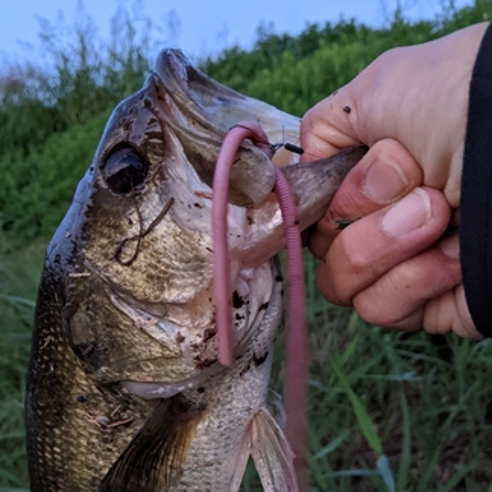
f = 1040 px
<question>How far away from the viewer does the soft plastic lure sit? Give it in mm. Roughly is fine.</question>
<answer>333</answer>
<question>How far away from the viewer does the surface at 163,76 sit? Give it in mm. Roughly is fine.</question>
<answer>348</answer>
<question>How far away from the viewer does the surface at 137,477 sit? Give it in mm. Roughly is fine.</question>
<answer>380</answer>
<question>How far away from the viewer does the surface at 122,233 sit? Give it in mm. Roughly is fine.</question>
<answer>359</answer>
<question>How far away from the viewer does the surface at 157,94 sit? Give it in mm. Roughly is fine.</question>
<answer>348</answer>
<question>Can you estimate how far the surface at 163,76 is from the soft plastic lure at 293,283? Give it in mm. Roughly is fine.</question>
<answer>84</answer>
